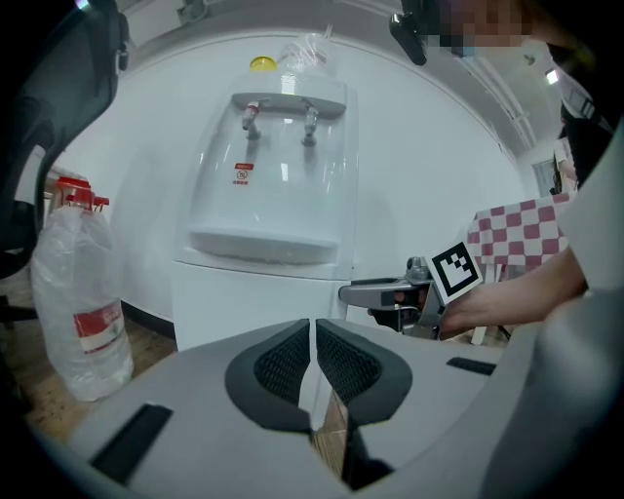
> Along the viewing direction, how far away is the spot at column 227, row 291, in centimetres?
19.9 centimetres.
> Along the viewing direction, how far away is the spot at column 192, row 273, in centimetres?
19.1 centimetres.
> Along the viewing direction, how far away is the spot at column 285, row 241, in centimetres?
18.6 centimetres.
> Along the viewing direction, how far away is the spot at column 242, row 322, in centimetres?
20.1 centimetres.
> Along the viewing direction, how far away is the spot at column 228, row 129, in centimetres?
21.2 centimetres.
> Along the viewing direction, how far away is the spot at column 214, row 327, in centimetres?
19.5 centimetres.
